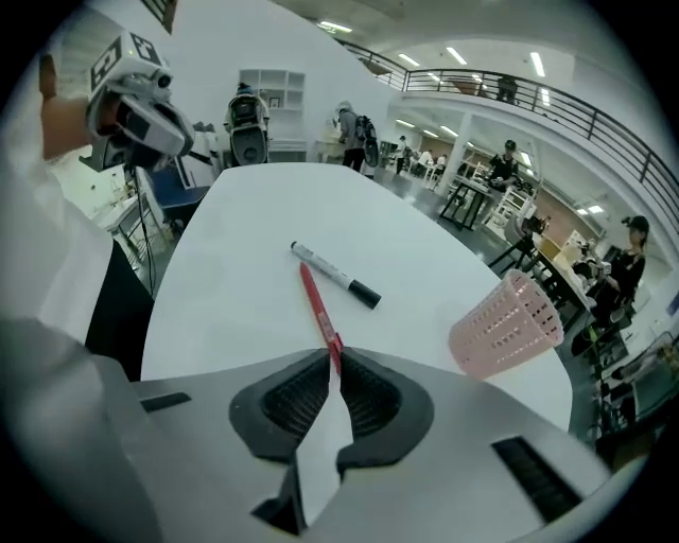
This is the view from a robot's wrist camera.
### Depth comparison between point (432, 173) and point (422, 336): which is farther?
Point (432, 173).

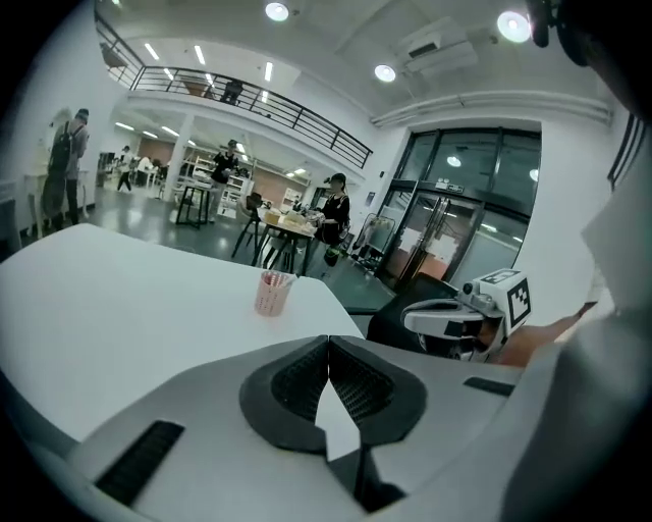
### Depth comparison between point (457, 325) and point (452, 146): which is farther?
Point (452, 146).

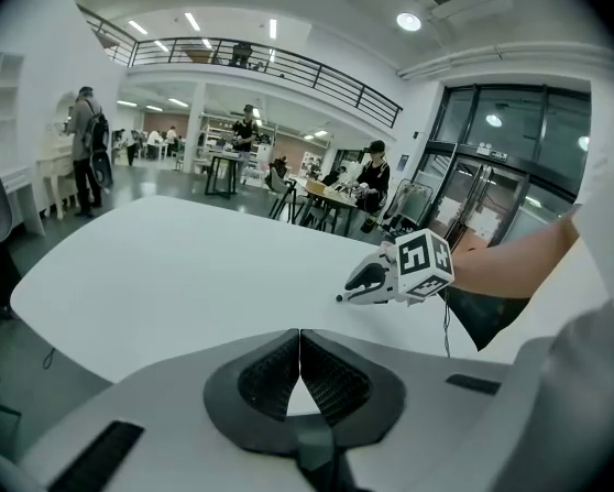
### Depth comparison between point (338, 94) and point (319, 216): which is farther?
Point (338, 94).

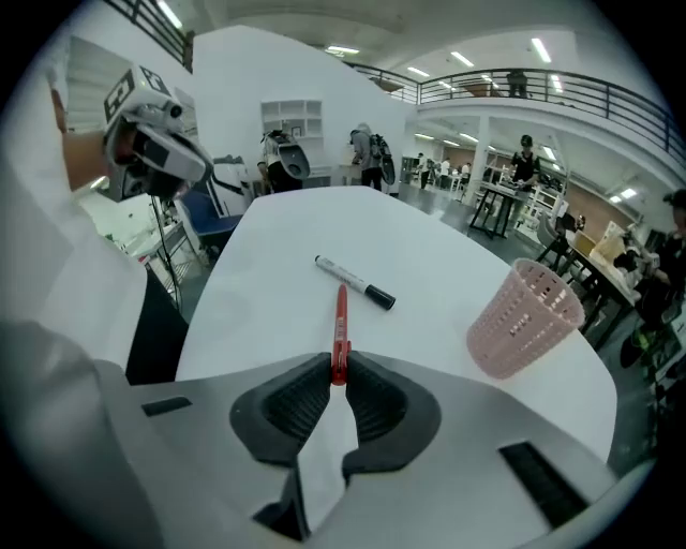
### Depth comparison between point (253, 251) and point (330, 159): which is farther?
Point (330, 159).

